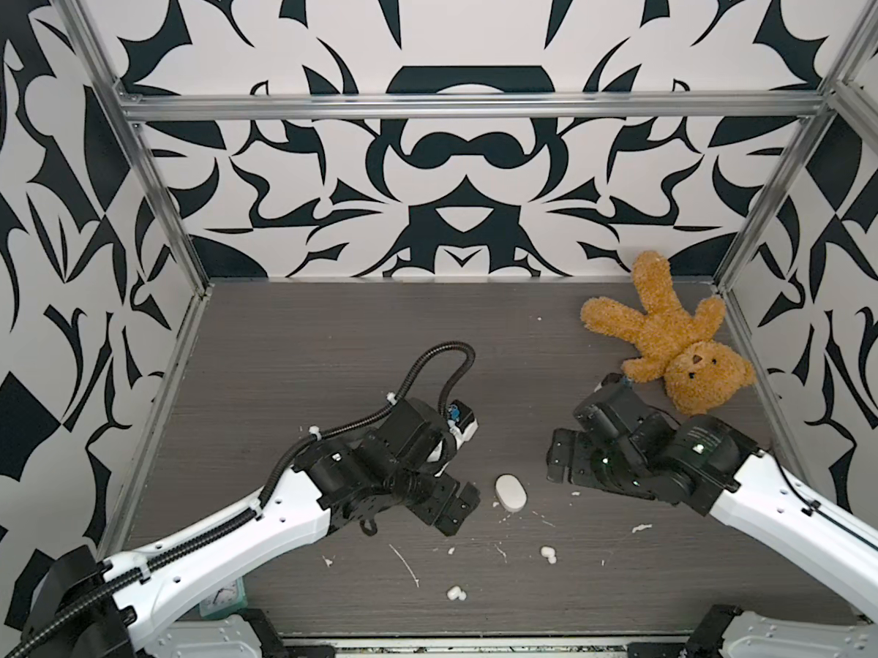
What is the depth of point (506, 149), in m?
1.04
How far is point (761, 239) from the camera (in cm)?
116.7
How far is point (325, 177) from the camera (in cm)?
108.6
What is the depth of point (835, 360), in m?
0.95
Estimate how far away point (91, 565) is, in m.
0.42
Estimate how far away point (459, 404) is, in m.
0.70
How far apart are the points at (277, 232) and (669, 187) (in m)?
0.82
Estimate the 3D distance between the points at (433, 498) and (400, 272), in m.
0.69
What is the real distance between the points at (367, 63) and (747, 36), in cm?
61.2
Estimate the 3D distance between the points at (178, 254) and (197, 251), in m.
0.04
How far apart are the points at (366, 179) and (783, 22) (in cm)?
74.1
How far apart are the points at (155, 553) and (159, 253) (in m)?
0.85
